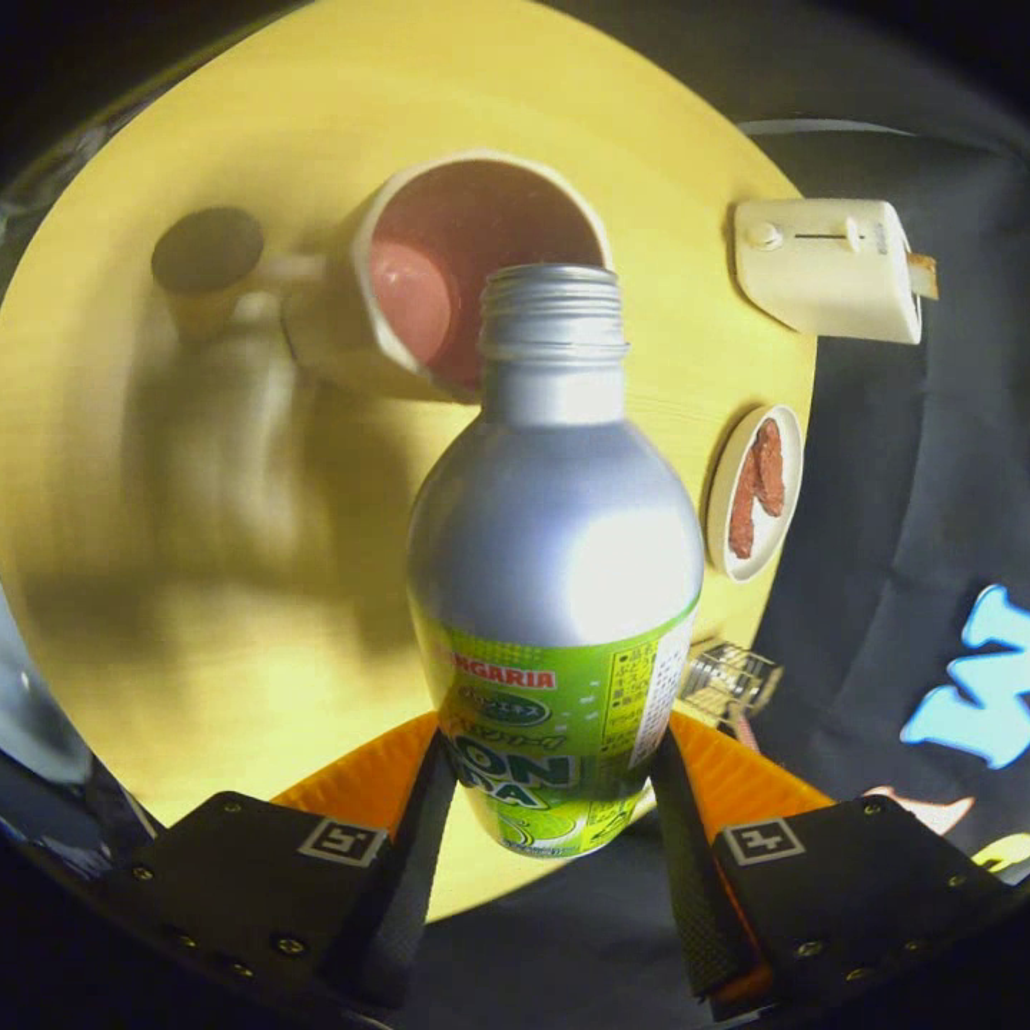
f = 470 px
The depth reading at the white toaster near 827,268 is 28.4 cm.
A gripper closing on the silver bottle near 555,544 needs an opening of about 5.7 cm.
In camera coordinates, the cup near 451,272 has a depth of 20.2 cm.
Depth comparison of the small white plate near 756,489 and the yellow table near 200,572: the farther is the small white plate.
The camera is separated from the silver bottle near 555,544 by 7.5 cm.
